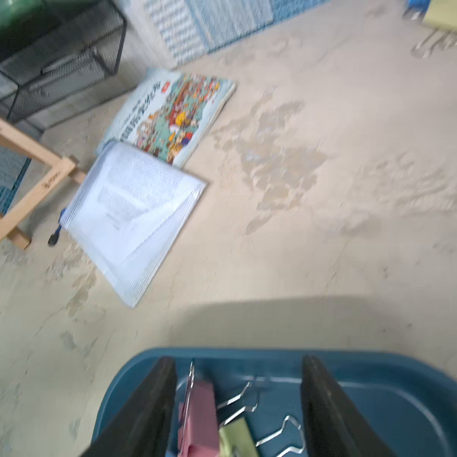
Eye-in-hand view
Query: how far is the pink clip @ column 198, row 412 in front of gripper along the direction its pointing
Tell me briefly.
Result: Close to 0.052 m.
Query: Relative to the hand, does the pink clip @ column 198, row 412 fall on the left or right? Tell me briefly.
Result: Easy: left.
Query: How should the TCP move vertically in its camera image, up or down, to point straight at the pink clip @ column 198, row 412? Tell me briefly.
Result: Down.
